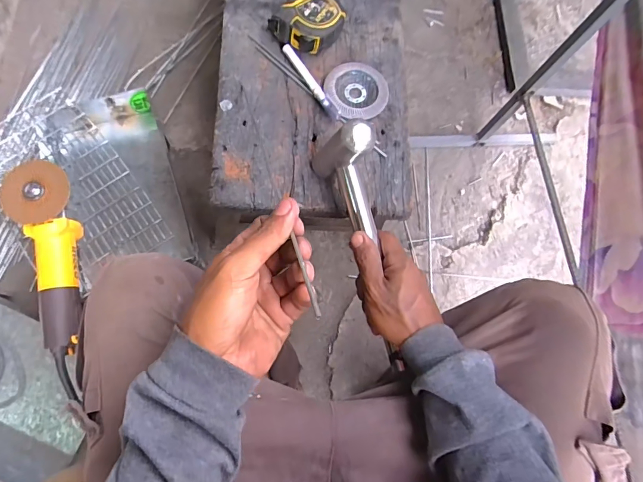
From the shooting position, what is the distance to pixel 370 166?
1.619 ft

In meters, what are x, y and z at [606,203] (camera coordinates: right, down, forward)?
(0.528, -0.071, 0.783)

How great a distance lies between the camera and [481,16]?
1.073 metres

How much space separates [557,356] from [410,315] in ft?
0.440

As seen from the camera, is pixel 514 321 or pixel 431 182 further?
pixel 431 182

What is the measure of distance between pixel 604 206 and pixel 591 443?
578 millimetres

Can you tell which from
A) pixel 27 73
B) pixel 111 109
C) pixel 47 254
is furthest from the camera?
pixel 27 73

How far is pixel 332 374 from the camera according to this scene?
804 millimetres

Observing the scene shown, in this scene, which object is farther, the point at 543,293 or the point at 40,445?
the point at 40,445

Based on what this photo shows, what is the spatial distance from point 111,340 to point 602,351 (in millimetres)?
442

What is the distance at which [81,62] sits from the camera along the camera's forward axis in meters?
0.918

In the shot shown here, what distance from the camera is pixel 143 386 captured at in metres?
0.241

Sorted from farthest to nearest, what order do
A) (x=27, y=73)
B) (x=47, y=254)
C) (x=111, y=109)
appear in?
(x=27, y=73) > (x=111, y=109) > (x=47, y=254)

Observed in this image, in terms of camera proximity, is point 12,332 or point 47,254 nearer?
point 47,254

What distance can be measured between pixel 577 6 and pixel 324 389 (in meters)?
1.172

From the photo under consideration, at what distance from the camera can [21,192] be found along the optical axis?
1.781 ft

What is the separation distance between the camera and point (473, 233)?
935 mm

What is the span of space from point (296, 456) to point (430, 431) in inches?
4.81

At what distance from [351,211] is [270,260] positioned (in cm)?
15.2

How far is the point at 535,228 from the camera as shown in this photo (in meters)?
0.950

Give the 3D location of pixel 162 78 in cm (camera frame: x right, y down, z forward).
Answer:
(-38.2, -38.9, 90.8)

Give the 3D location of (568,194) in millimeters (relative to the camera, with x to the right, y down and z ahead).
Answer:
(574, -110, 975)

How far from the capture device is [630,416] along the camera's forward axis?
657mm
